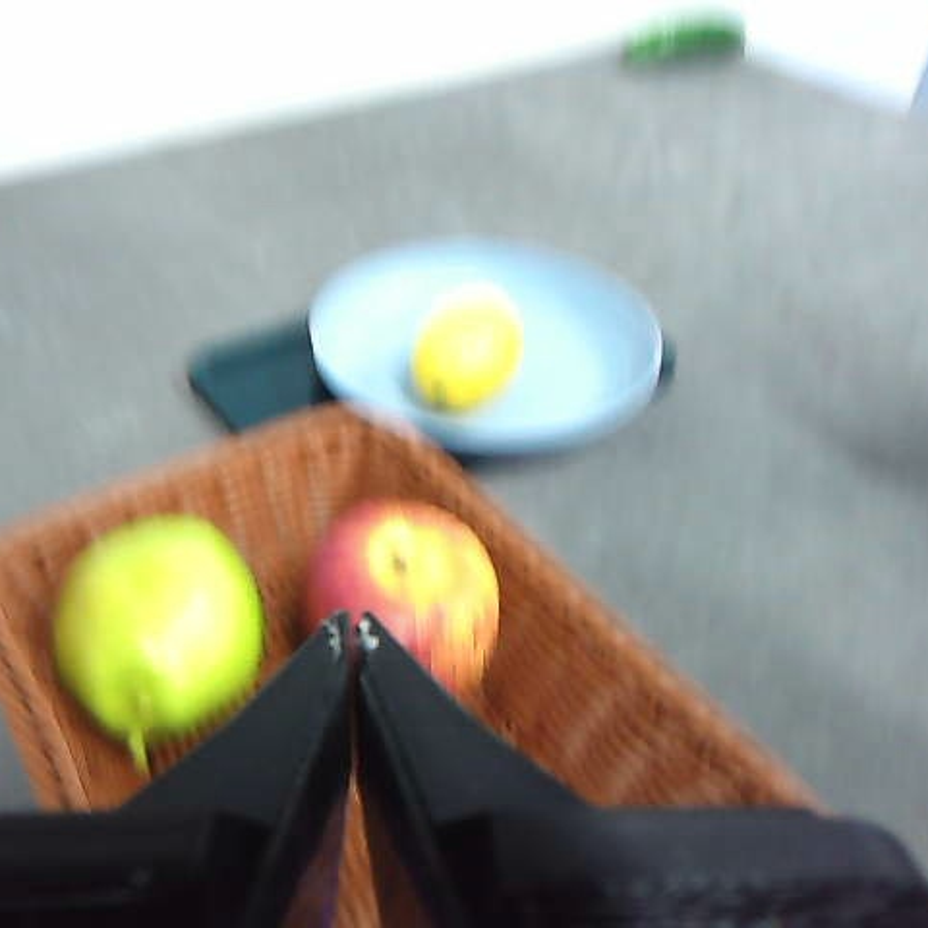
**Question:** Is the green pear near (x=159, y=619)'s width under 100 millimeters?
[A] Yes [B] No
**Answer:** A

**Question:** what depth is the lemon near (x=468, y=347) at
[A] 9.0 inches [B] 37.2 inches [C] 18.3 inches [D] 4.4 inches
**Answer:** C

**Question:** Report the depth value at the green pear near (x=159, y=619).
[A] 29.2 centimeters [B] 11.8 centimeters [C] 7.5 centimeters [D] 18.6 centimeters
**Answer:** A

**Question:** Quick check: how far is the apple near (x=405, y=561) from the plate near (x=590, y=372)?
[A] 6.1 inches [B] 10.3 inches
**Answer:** B

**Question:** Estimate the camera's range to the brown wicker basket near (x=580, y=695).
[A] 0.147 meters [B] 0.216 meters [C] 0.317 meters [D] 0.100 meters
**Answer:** C

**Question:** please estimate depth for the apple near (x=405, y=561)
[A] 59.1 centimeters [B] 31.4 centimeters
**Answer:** B

